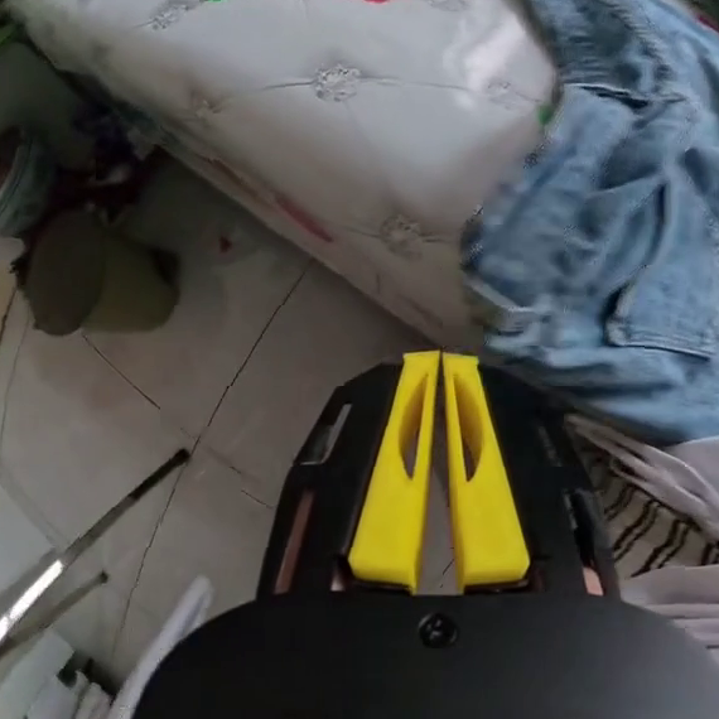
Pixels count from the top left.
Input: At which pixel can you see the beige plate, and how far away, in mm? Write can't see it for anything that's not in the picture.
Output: can't see it
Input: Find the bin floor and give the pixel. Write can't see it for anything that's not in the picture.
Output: can't see it
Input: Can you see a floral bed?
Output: yes
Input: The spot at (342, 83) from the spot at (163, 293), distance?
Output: 1009 millimeters
